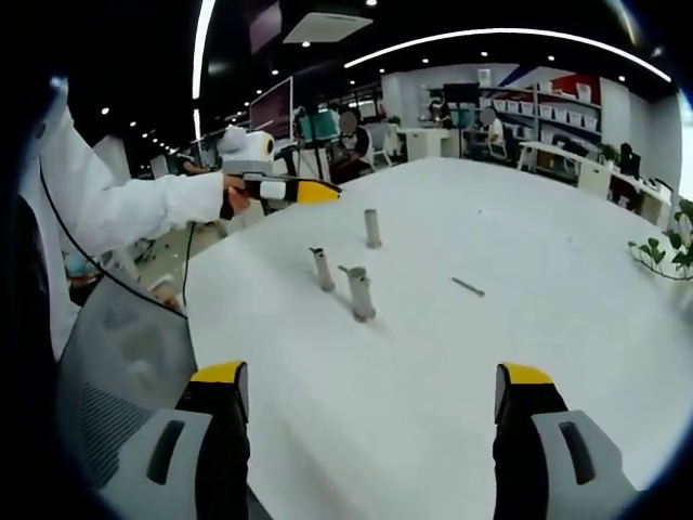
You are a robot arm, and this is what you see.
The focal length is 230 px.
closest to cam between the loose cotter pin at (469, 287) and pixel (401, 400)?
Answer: Pixel (401, 400).
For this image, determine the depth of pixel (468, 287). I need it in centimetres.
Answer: 27.8 cm.
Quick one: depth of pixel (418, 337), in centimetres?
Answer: 23.1 cm.
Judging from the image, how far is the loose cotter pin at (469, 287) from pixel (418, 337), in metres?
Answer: 0.105 m.
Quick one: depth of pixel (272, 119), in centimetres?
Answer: 65.8 cm.
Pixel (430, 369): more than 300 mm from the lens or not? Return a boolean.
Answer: False
